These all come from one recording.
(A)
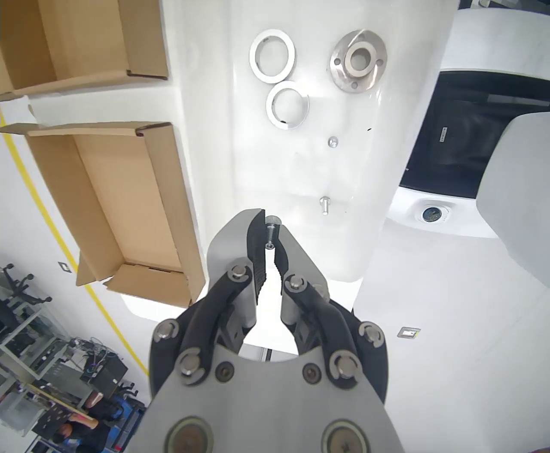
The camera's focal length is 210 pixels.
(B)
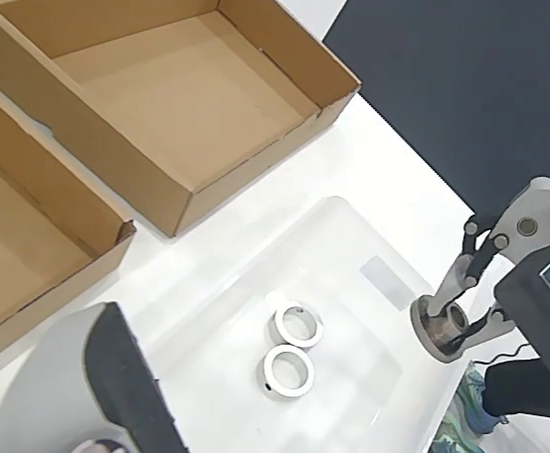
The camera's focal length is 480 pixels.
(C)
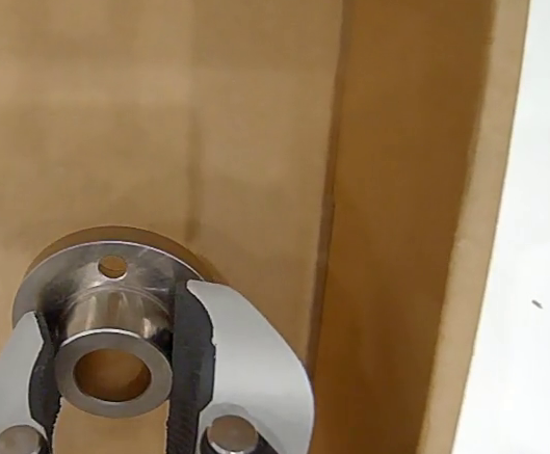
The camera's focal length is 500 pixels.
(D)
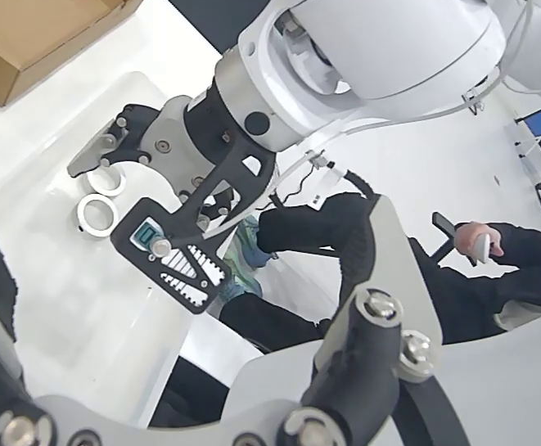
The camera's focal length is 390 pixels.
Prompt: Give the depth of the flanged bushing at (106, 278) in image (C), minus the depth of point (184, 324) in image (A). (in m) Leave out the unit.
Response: 0.040

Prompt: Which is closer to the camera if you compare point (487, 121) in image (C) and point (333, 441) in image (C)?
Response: point (487, 121) in image (C)

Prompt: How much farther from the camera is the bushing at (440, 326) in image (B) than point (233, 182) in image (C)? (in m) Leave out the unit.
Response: 0.169

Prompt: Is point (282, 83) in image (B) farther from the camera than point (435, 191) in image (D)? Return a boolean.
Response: False

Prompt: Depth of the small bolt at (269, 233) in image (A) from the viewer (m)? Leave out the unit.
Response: 0.132

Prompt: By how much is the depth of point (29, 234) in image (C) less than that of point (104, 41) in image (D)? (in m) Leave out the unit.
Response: 0.360

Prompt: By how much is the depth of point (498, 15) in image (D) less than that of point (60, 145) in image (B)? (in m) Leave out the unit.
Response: 0.261

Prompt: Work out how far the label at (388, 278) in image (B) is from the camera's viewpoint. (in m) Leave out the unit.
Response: 0.450

